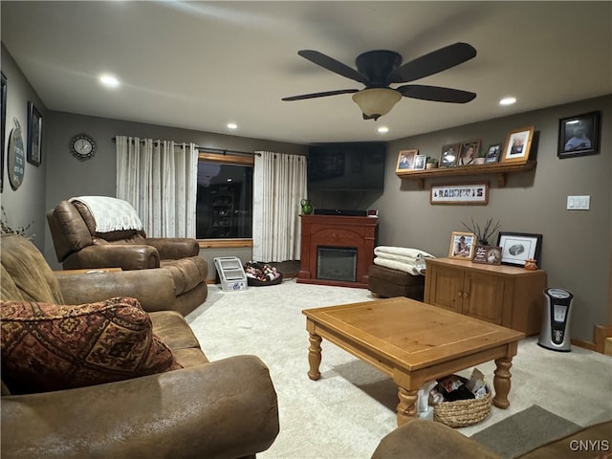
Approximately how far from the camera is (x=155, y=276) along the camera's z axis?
2.05m

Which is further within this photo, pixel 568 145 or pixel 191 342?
pixel 568 145

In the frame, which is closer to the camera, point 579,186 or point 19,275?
point 19,275

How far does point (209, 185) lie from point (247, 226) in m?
0.82

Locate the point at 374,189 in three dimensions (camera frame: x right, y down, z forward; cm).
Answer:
(104, -60, 512)

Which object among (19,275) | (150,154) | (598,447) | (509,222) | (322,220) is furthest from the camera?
(322,220)

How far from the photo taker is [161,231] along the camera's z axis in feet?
14.4

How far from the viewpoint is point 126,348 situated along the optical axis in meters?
0.80

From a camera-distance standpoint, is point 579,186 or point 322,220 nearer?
point 579,186

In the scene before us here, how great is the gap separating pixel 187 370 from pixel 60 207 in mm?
2756

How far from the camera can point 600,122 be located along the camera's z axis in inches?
112

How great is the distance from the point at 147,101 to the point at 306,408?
3168 millimetres

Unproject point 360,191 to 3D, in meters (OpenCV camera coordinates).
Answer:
(0.89, -0.62, 5.53)

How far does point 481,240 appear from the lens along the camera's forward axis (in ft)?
12.3

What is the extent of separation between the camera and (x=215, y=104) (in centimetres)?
341

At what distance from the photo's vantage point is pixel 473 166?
3.69 metres

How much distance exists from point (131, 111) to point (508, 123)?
4.08m

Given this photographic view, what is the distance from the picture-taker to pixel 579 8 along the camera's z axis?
168 cm

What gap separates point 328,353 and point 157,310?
1.30m

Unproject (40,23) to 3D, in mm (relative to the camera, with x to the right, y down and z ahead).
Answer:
(-1558, -1210, 1978)

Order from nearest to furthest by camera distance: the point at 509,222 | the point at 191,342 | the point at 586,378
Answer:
the point at 191,342 < the point at 586,378 < the point at 509,222

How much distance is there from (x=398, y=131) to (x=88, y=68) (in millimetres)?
3396

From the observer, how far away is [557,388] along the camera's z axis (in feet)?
7.04
